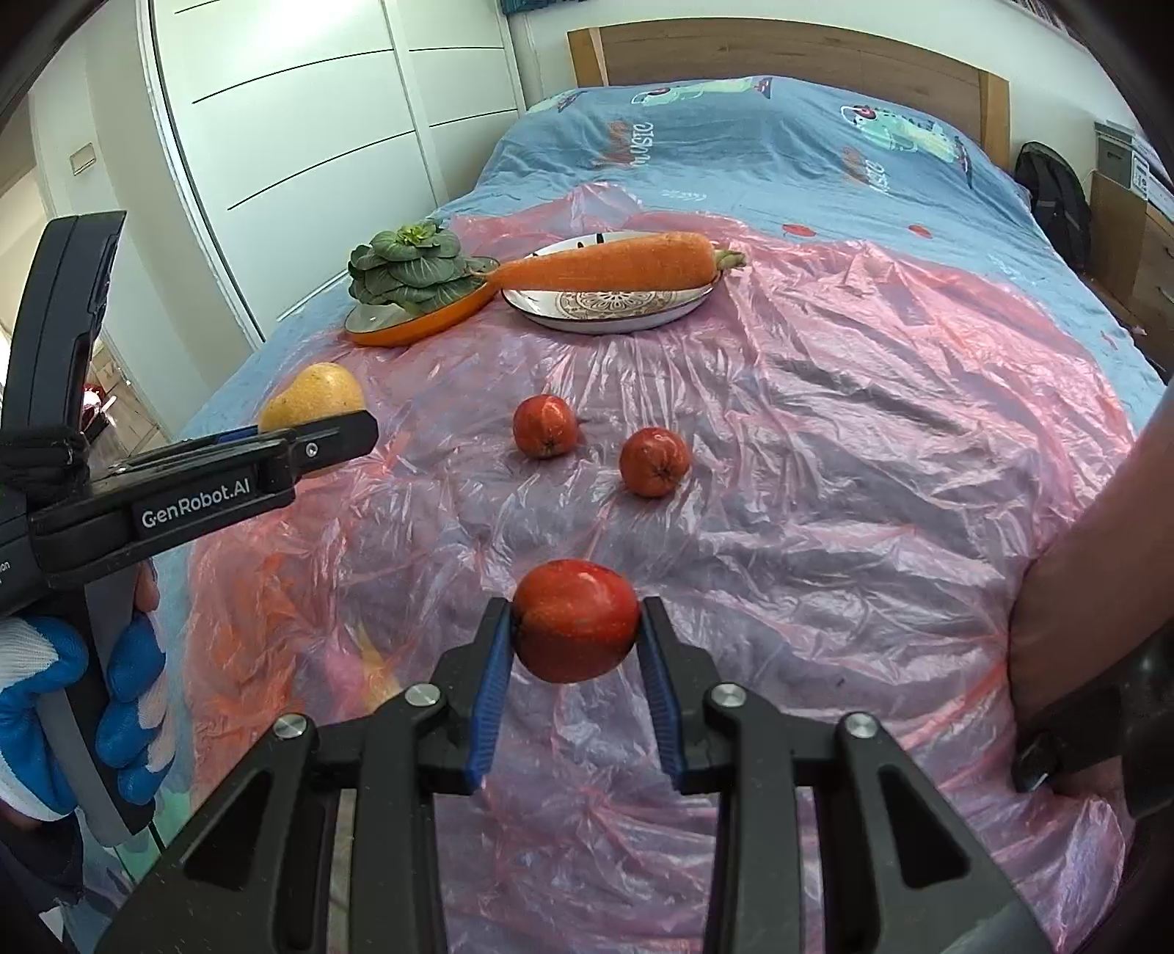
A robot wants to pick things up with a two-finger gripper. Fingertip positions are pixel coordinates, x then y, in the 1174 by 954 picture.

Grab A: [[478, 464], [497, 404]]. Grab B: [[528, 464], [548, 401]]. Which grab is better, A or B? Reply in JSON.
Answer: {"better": "B", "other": "misses"}

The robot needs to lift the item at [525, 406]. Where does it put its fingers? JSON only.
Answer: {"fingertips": [[495, 446], [594, 416]]}

